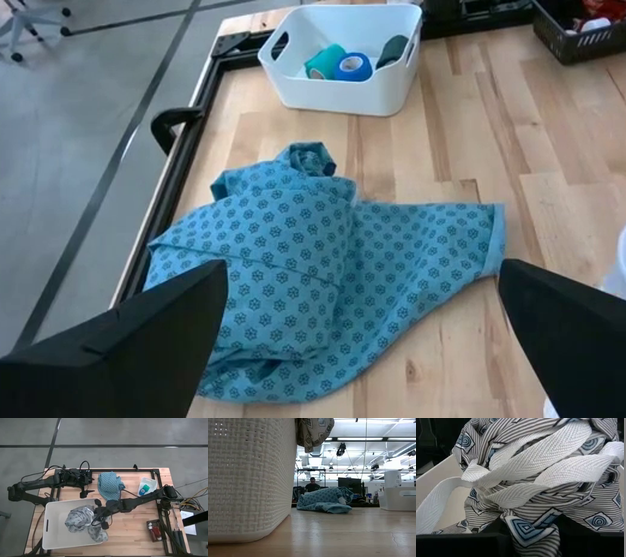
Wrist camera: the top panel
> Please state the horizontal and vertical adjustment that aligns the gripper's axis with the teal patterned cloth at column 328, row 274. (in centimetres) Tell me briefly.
Slide 1.3 cm left and 11.3 cm down.
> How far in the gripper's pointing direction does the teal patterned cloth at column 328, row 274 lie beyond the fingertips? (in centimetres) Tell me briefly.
About 19.5 cm, forward only.
